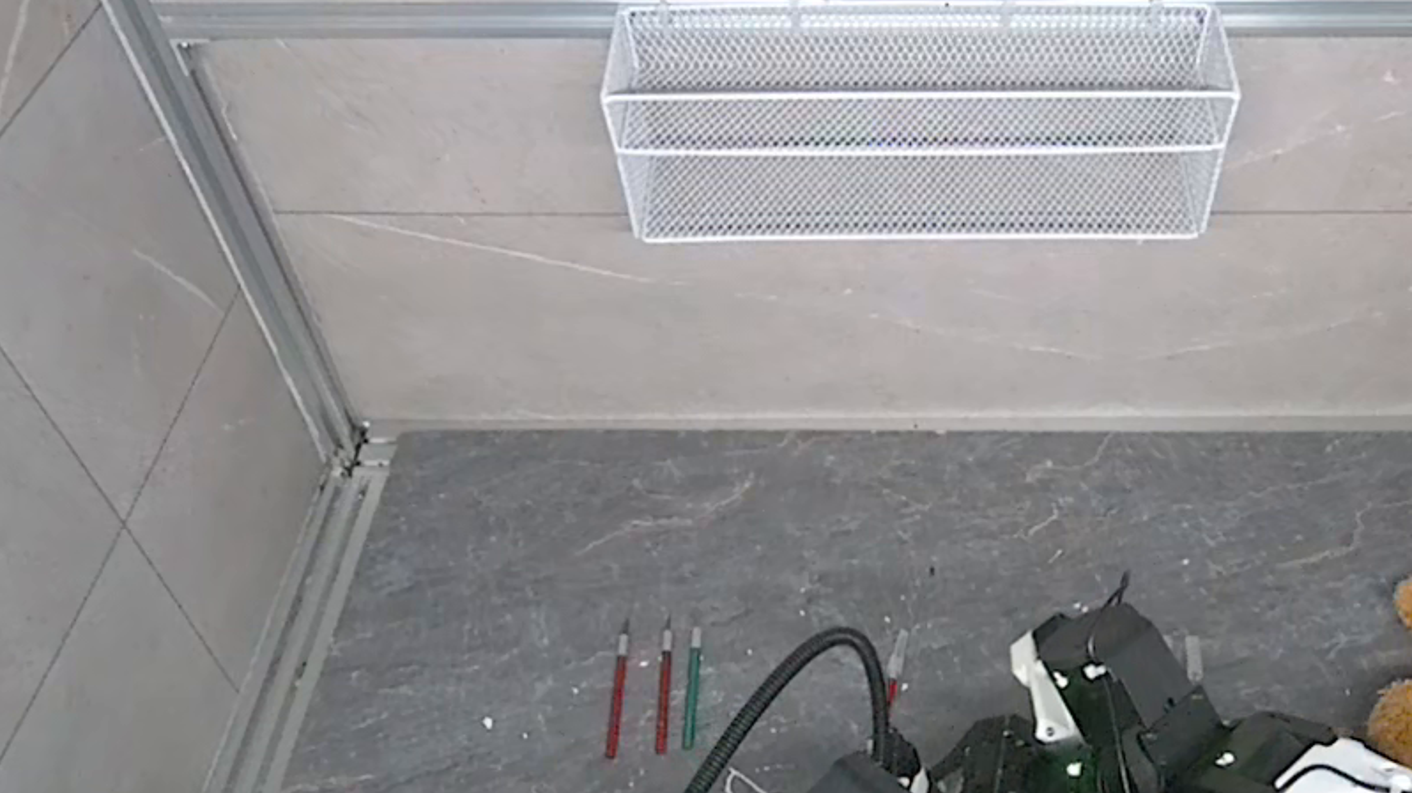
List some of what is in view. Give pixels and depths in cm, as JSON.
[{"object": "white wire mesh basket", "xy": [721, 142], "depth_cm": 89.6}]
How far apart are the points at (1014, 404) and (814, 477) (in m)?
0.209
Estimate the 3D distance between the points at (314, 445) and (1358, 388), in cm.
101.0
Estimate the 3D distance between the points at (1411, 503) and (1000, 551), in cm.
38.5
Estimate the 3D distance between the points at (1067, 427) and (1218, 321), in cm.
17.0
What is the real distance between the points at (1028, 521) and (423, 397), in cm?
59.1
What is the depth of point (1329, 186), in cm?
106.8
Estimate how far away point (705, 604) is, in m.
1.106
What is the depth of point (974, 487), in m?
1.194
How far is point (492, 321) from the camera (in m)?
1.163
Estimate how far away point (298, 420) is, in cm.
121.8
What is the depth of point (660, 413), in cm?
126.7
